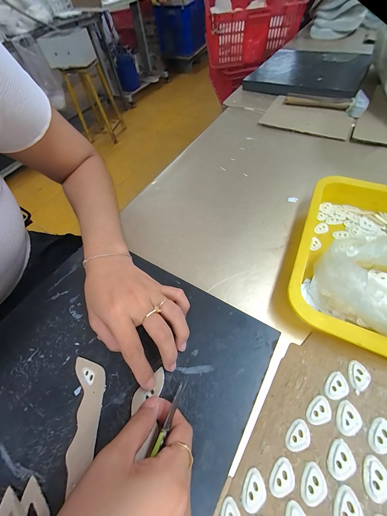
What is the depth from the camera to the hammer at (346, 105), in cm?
51.3
